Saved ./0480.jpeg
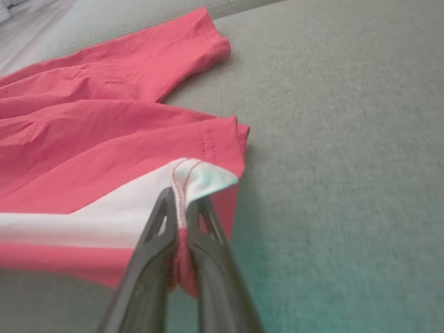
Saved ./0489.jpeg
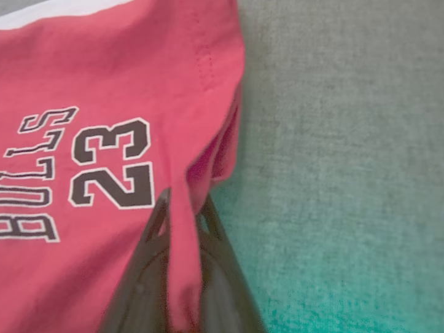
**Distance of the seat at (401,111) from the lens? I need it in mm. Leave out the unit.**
112

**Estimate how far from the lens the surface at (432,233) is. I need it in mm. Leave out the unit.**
95

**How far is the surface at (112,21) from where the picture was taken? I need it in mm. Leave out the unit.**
117

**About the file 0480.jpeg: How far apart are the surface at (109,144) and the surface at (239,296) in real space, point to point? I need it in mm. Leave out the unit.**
139

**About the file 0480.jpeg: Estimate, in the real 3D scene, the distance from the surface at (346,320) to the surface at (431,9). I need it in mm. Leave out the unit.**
269

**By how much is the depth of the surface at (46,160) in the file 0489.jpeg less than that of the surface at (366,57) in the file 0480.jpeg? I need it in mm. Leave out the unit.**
131

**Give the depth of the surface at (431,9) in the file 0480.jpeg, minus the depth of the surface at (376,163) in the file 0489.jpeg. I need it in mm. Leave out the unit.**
167

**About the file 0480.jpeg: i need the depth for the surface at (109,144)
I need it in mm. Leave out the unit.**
176

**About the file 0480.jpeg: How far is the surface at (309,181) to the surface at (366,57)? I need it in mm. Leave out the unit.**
123

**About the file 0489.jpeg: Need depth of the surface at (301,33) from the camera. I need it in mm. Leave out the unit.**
131

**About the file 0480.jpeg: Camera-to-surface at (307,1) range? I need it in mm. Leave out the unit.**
348

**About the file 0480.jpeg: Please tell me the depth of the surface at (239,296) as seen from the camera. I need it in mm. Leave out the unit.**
64

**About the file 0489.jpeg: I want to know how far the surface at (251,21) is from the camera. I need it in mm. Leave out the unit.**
138

